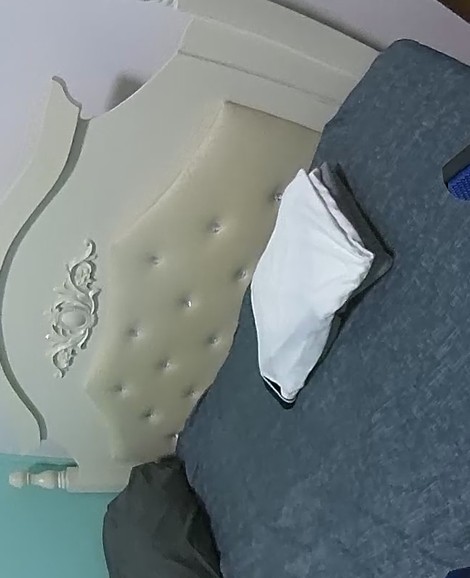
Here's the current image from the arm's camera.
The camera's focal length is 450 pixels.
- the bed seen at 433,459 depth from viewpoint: 51.5 cm
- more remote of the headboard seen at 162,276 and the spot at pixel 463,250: the headboard seen at 162,276
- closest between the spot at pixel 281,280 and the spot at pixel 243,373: the spot at pixel 281,280
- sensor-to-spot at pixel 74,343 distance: 101.7 cm
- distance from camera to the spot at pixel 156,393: 116.2 cm
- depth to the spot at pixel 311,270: 70.5 cm
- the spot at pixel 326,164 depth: 75.0 cm
